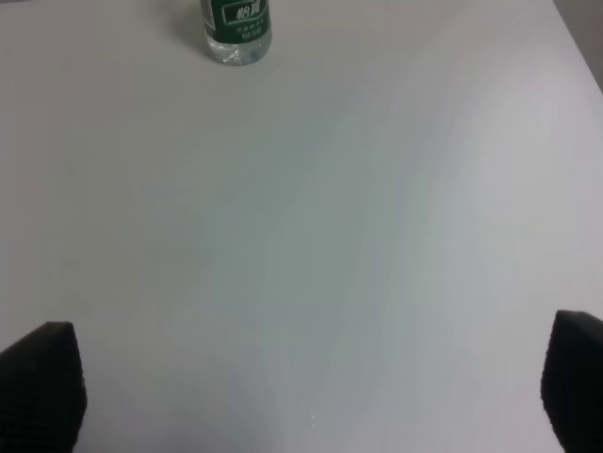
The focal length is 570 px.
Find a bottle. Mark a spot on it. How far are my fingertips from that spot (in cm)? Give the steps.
Where the fingertips would meet: pixel (315, 370), depth ≈ 12.0 cm
Bottle: pixel (237, 25), depth ≈ 45.0 cm
Forward = object depth - fingertip depth = 45.0 - 12.0 = 33.0 cm
Right of the fingertips ≈ -5.4 cm
Down from the fingertips ≈ -18.6 cm
Distance = √(forward² + right² + down²) = √(33.0² + (-5.4)² + (-18.6)²) = 38.3 cm
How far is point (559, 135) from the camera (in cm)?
44.8
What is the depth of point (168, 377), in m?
0.327
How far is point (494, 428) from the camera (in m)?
0.313
